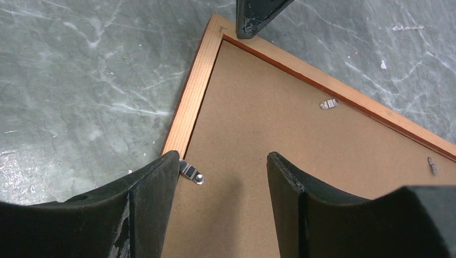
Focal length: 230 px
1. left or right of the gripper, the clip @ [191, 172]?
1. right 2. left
2
